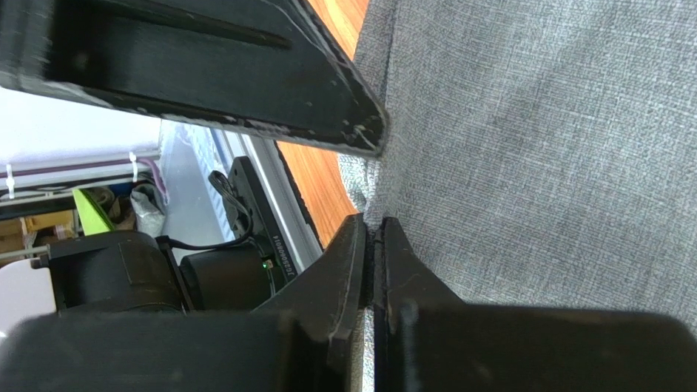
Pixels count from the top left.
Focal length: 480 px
Estimate the camera's range to the surface at (137, 38). [centimetres] Roughly is fine. Answer in JSON.
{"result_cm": 11}
If I'm looking through this camera, how far away is the surface at (488, 237) in centimetres? Roughly is fine. Answer in JSON.
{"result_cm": 16}
the surface at (285, 248) vs the surface at (515, 100), which is further away
Answer in JSON.
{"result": "surface at (285, 248)"}
Distance from camera: which is greater, the surface at (68, 301) or the surface at (49, 3)? Answer in JSON.
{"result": "surface at (68, 301)"}
Would the surface at (26, 362) be more than 7 cm from the camera in this shot? Answer in JSON.
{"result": false}
Judging from the image, how far is the surface at (49, 3) from the surface at (68, 301) in centimetres? Roughly is fine. Answer in JSON.
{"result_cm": 24}
